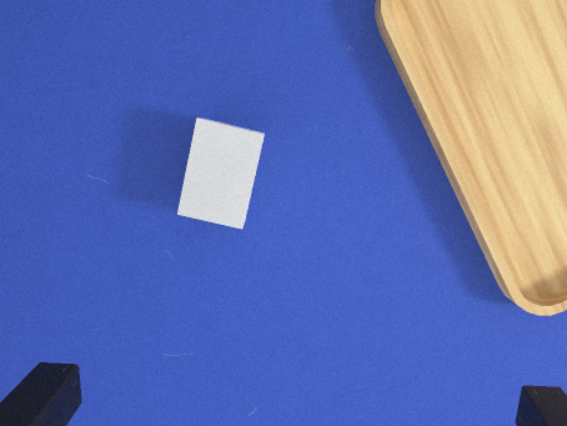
The block at 220,173 is how far from the camera (centimetres)? Just the number. 31.0
I need to know if pixel 20,18 is closer than 40 centimeters to the camera. True or false? True
What's the straight distance from the block at 220,173 over to pixel 20,18 (centimetres)? Just the number. 13.7
What is the Euclidean distance between pixel 336,235 and pixel 329,236 (centimetres)? Just the number. 0.5
I'm checking: pixel 563,166 further than 60 centimeters from the camera? True or false? False
